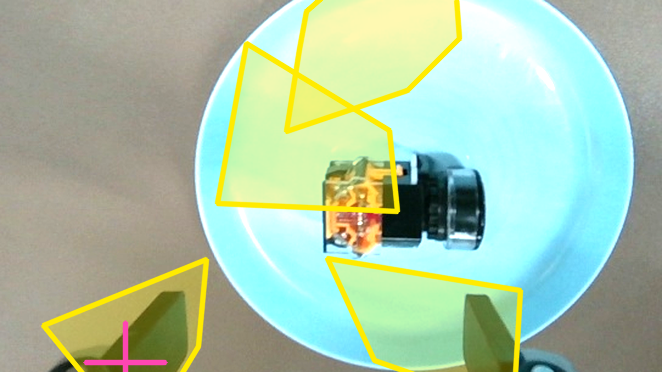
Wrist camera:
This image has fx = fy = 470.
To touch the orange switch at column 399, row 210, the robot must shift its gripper 0.029 m to the right, 0.031 m up and 0.031 m forward.
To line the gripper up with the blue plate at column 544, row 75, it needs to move 0.091 m to the right.
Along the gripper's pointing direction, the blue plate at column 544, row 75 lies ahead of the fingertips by 0.044 m.
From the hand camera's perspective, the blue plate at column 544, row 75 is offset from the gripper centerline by 0.087 m up.
